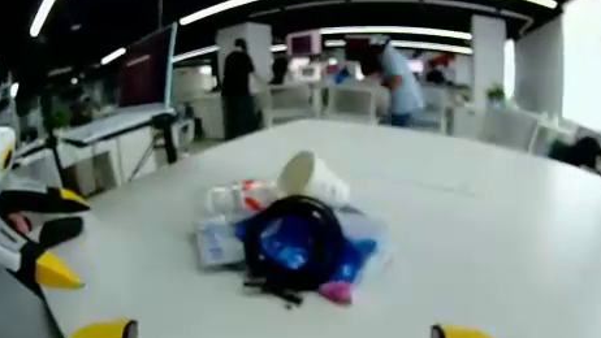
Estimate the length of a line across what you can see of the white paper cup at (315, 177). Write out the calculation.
Real size ≈ 9.0 cm
Edge pixels: (283, 169), (347, 186)
Size in pixels = √((347 - 283)² + (186 - 169)²) = 66 px
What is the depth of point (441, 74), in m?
4.376
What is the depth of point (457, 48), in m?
4.112
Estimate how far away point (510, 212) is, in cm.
36.7
